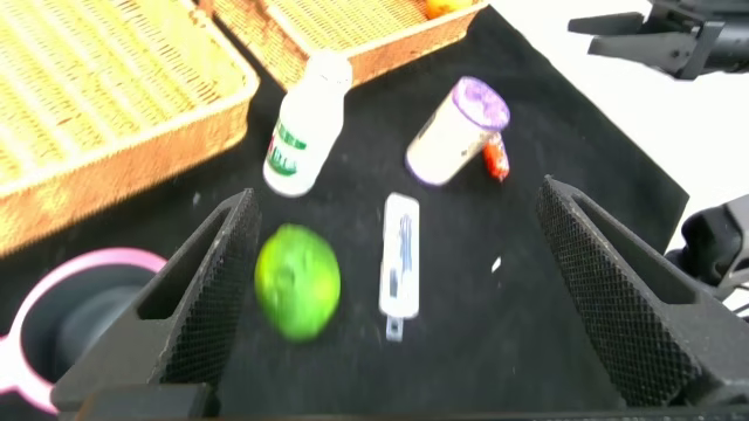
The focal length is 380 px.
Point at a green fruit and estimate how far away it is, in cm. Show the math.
Location: (297, 273)
Edges: (263, 246), (332, 315)
Size in pixels = sqrt((332 - 263)^2 + (315 - 246)^2) = 98 px
True size ≈ 7.3 cm
Depth = focal length * true size / size in pixels = 380 * 7.3 / 98 = 28.3 cm
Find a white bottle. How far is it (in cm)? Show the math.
Location: (310, 115)
Edges: (279, 115), (338, 133)
Size in pixels = sqrt((338 - 279)^2 + (133 - 115)^2) = 62 px
True size ≈ 4.8 cm
Depth = focal length * true size / size in pixels = 380 * 4.8 / 62 = 29.4 cm
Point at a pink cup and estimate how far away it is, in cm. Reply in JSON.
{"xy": [21, 380], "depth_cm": 19.0}
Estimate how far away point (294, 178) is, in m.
0.345
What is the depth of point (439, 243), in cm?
41.4
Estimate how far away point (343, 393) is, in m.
0.299
